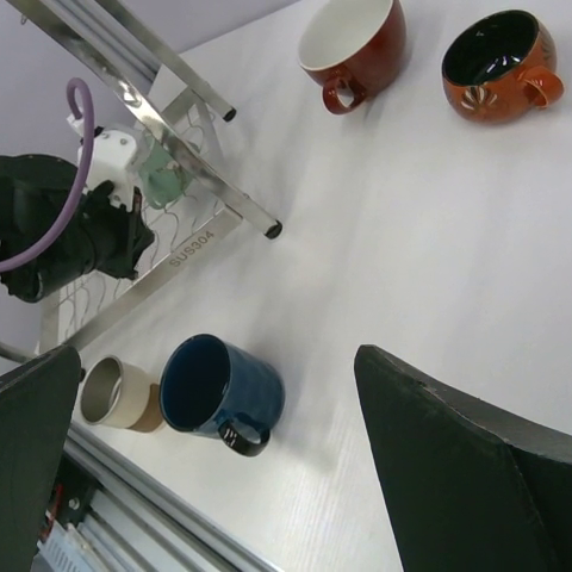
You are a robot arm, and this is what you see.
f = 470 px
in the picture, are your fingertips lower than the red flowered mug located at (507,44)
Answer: yes
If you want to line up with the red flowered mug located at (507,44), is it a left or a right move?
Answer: right
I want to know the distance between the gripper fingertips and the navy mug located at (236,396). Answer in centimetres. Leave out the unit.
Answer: 25
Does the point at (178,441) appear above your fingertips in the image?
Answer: no
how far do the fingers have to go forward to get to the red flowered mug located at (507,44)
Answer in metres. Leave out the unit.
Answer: 0.33
